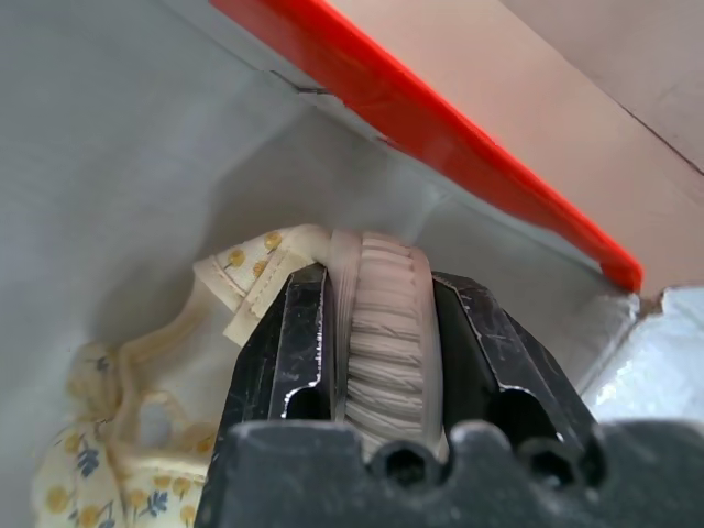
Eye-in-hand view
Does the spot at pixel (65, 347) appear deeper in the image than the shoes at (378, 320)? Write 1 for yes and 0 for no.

1

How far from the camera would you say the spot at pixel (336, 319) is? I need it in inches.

3.2

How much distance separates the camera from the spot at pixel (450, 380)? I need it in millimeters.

75

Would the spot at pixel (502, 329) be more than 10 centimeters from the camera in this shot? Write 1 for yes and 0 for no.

0

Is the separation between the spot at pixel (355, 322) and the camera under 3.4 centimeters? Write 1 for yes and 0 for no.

0

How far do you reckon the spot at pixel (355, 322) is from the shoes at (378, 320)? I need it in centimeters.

0.4

